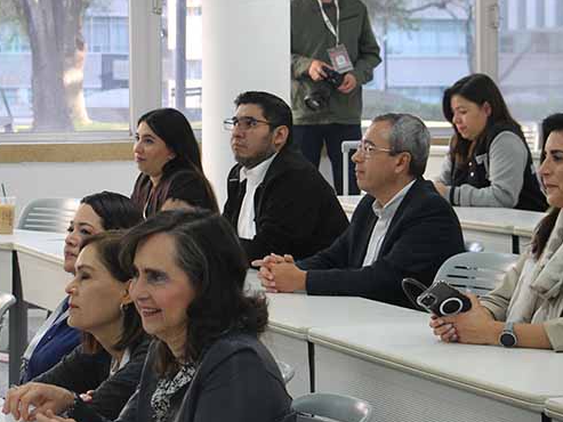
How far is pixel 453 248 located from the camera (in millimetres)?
4846

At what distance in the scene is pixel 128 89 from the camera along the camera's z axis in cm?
1006

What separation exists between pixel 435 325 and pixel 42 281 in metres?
3.04

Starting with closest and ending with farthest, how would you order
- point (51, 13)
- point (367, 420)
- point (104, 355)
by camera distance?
point (367, 420) → point (104, 355) → point (51, 13)

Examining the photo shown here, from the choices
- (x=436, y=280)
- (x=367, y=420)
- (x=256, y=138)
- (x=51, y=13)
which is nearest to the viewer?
(x=367, y=420)

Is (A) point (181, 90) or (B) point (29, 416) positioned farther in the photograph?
(A) point (181, 90)

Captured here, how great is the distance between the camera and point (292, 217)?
560 cm

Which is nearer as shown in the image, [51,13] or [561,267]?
[561,267]

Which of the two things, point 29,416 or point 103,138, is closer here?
point 29,416

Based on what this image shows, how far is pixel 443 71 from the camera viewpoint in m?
10.7

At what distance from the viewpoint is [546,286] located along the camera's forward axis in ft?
12.7

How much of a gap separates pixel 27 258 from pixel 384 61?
468 centimetres

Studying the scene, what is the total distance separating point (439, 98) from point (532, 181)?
13.3 ft

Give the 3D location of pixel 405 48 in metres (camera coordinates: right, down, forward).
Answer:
(0.95, -1.24, 10.66)

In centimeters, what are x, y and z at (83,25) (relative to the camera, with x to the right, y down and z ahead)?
(-141, -132, 994)

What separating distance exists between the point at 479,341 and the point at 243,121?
223 cm

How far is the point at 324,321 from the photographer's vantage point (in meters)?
4.23

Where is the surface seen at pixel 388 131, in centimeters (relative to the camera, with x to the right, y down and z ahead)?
(38, -28, 489)

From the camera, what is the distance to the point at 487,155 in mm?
6740

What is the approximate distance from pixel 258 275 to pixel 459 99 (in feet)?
6.14

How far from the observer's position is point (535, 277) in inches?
157

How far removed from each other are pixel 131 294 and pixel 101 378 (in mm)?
814

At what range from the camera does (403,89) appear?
35.1 ft
